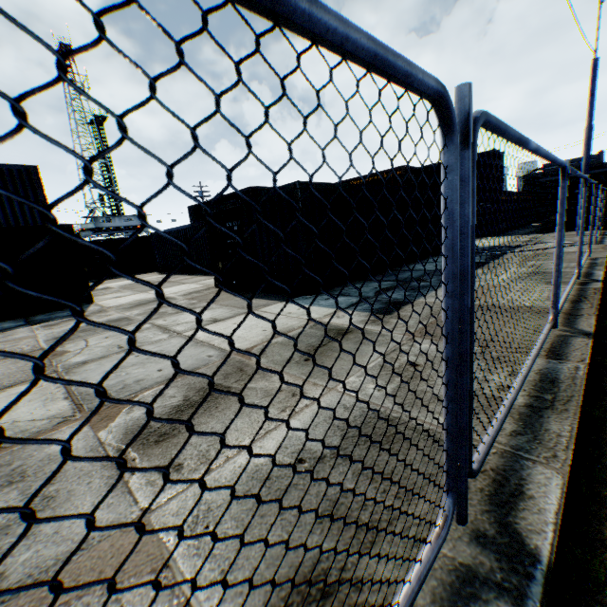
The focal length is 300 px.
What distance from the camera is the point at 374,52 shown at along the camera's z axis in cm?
78

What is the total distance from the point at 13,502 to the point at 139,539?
9.33ft

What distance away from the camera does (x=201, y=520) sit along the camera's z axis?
1.95 m

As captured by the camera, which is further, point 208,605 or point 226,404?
point 226,404

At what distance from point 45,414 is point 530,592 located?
4.56 m

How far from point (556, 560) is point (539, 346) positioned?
232 centimetres

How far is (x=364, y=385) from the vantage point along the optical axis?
336 cm

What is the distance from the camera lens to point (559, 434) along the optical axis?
2.31 m

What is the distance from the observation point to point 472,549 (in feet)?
5.23

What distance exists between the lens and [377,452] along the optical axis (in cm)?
235

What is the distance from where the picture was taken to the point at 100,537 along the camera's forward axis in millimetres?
1910

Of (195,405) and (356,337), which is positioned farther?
(356,337)

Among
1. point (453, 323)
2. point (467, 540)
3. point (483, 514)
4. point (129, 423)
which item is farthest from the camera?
point (129, 423)

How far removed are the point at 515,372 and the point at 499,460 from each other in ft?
4.89

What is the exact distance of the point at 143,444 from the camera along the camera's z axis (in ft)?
9.12

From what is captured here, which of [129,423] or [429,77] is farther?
[129,423]

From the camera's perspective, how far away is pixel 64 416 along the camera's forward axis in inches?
135

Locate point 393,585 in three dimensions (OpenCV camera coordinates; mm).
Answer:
(436, 1373, 1477)

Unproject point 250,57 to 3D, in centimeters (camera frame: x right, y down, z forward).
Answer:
(-10, -45, 56)

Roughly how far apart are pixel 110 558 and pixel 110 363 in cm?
379

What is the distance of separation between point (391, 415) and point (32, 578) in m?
2.61

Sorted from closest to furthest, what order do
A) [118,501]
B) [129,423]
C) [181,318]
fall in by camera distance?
1. [118,501]
2. [129,423]
3. [181,318]

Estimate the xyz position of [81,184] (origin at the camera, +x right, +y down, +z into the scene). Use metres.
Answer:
(-0.29, -0.16, 0.40)
